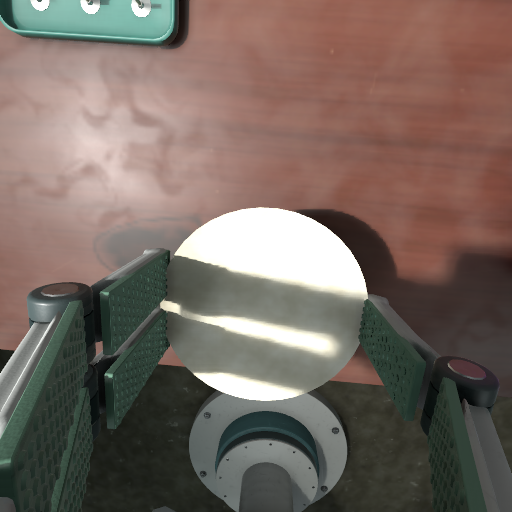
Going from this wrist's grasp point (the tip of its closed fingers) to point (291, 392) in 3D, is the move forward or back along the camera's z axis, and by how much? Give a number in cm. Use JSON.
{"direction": "forward", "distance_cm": 2.3}

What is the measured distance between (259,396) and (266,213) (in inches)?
4.35

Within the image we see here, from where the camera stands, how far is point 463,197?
225mm

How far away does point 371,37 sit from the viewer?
0.203m

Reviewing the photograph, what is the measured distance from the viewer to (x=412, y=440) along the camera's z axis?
45.81 inches

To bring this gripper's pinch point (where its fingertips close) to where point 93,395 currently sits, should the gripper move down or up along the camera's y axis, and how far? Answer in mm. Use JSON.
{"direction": "down", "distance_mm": 19}

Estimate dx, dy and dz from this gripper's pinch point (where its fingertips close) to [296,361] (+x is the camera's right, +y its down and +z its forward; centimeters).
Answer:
(2.0, 2.8, 1.9)

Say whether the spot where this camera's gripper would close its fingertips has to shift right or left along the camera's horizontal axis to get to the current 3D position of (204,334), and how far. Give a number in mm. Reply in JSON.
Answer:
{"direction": "left", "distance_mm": 34}

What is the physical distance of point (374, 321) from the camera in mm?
163

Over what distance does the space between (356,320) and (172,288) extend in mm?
104

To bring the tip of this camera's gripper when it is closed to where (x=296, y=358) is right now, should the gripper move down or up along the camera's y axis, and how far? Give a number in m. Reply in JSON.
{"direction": "down", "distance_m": 0.026}

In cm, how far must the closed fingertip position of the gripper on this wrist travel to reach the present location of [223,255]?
4.1

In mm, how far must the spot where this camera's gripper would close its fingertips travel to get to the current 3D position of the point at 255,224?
51

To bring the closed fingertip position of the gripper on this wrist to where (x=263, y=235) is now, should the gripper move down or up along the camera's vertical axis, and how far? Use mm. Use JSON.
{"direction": "up", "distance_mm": 45}

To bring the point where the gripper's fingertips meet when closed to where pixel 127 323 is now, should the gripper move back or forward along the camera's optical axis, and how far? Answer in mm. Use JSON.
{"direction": "back", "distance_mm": 37}

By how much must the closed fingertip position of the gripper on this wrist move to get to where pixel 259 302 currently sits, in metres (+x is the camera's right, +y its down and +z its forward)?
(-0.002, -0.008, 0.013)

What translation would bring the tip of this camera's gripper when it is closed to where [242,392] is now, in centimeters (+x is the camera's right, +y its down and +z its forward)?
(-1.2, 4.8, 2.4)

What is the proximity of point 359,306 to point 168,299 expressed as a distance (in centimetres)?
10.7

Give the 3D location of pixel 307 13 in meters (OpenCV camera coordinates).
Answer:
(0.032, -0.150, 0.201)

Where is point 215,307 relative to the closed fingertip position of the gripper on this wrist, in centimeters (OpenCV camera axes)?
(-2.7, -0.5, 1.3)
